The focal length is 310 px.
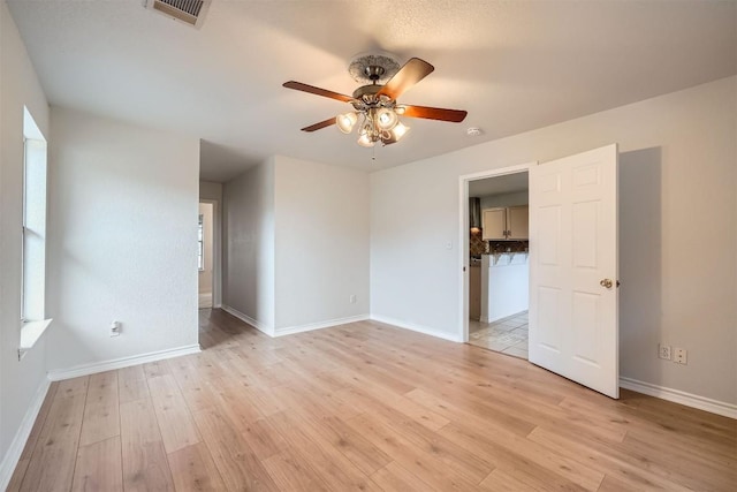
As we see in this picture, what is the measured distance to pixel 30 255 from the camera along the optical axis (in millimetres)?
2551

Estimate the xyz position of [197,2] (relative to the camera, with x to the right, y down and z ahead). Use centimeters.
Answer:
(-83, -119, 151)

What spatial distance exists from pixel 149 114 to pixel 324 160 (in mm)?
2107

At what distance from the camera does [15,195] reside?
1.88m

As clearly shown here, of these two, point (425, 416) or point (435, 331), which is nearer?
point (425, 416)

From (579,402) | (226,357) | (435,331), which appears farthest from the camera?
(435,331)

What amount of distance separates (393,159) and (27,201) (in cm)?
375

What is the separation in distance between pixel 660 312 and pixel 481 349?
5.49 ft

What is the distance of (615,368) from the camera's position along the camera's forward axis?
95.7 inches

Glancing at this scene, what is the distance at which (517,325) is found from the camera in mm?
4711

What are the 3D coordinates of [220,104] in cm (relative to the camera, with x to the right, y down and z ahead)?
(-126, -120, 263)

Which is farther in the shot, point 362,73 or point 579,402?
point 579,402

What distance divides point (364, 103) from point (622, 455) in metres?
2.62

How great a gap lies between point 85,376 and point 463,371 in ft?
11.6

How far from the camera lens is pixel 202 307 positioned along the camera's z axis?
6.14 meters

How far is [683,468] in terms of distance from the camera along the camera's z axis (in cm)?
171

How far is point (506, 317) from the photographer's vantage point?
522 centimetres

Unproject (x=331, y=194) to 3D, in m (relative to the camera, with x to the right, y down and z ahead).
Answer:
(-0.57, -0.79, 4.71)

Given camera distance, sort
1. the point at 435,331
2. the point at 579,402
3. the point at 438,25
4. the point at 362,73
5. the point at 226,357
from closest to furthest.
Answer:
the point at 438,25
the point at 362,73
the point at 579,402
the point at 226,357
the point at 435,331

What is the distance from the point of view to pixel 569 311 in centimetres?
281

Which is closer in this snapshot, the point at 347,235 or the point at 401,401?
the point at 401,401

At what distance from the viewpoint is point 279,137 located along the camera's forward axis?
345 centimetres

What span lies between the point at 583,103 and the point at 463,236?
5.86 ft
